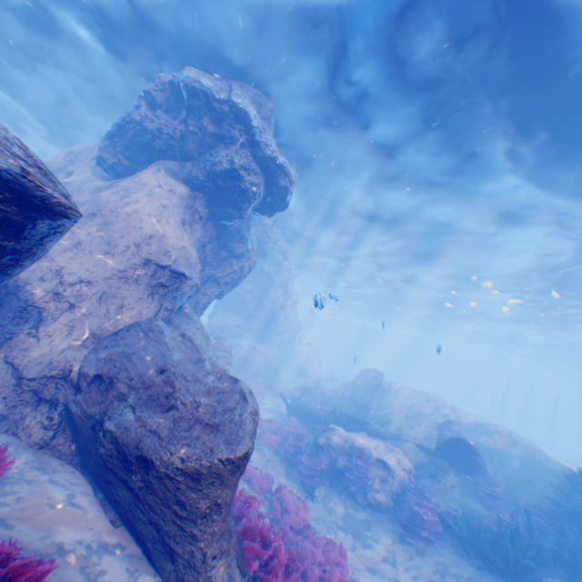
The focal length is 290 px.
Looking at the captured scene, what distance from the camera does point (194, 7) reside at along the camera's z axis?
880 centimetres

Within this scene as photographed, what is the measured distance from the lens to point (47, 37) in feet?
37.0

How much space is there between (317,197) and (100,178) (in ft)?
36.1

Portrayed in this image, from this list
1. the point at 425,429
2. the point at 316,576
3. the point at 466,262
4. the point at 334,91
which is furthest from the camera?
the point at 466,262

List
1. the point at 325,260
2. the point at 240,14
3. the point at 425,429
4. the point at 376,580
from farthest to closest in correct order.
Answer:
the point at 325,260
the point at 425,429
the point at 240,14
the point at 376,580

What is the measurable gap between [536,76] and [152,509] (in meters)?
13.5

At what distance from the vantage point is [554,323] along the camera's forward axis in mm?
28688

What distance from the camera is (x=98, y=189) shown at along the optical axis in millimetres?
10305

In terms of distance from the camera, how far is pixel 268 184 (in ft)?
35.1

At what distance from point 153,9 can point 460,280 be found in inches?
991

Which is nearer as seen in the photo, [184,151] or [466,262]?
[184,151]

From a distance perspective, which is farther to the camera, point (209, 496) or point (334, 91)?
point (334, 91)

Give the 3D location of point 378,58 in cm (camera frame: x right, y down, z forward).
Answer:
(266, -705, 884)

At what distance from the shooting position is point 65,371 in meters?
5.61

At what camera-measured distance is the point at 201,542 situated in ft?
13.9

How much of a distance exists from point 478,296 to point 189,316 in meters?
26.8

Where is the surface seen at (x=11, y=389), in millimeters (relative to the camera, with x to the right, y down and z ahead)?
(-5195, 1833, 5406)

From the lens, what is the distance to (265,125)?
1123cm

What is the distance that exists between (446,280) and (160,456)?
26027 mm

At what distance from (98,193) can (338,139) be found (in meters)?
9.57

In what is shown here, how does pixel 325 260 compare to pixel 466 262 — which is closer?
pixel 466 262

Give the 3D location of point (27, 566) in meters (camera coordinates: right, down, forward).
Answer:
(-2.23, 2.34, 2.47)

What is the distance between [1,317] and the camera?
592cm
